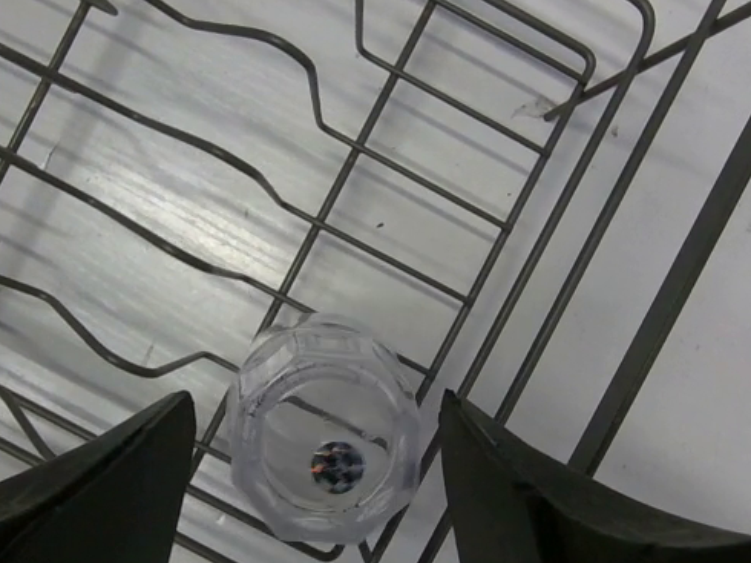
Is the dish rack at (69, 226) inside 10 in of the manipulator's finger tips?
Yep
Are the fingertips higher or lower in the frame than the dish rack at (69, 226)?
Lower
